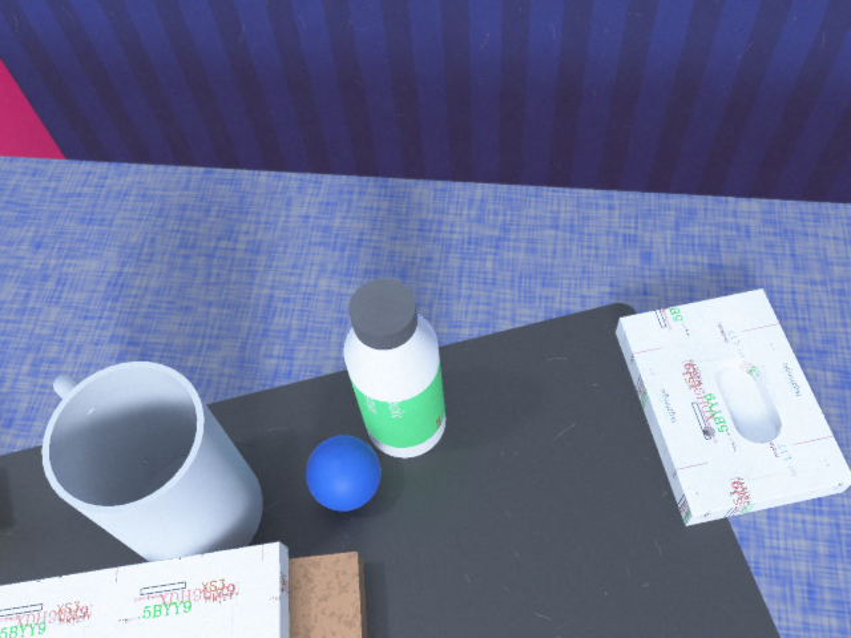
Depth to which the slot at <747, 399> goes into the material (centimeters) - 1.1 centimetres
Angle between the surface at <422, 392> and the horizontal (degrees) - 90°
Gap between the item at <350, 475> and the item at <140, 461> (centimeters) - 2.8 centimetres
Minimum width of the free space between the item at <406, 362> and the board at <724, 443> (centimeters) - 11.0 centimetres
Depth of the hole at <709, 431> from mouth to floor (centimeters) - 0.7 centimetres
